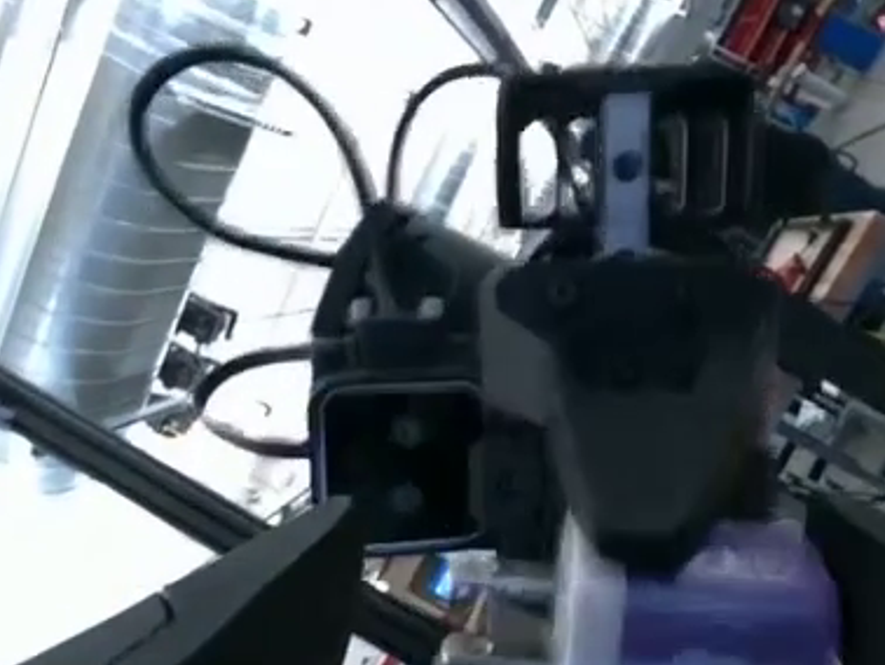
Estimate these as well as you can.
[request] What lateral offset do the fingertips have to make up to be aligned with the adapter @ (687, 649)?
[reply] Right 1.0 centimeters
